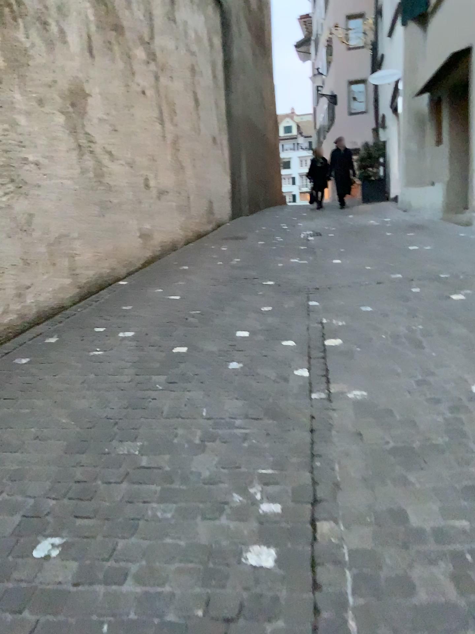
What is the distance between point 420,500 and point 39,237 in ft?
11.7

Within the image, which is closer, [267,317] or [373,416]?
[373,416]

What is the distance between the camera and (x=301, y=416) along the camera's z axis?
8.37ft

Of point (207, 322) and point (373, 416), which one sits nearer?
point (373, 416)

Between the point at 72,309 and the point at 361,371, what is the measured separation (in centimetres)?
278

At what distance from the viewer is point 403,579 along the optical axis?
4.96ft

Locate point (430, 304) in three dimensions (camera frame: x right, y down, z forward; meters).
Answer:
(1.52, -0.04, 4.09)

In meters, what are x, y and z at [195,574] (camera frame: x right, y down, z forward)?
(-0.12, 0.80, 1.58)

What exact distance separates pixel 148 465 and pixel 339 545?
861 millimetres

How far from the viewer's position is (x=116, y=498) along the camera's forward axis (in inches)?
77.6

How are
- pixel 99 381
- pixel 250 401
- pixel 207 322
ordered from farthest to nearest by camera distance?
1. pixel 207 322
2. pixel 99 381
3. pixel 250 401

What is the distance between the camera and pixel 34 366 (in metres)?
3.37

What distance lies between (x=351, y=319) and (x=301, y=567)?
2.53m

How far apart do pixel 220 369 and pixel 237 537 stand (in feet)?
4.92

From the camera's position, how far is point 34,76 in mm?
4316

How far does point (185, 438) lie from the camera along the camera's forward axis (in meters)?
2.38

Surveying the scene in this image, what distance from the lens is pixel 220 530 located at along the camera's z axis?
1765mm

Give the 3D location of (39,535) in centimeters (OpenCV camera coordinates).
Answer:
(-67, 77, 178)

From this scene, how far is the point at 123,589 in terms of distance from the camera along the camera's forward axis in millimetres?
1531

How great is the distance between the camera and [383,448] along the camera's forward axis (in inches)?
86.5

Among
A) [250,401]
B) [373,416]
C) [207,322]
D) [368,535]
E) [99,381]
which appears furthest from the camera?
[207,322]

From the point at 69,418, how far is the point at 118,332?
1391 millimetres
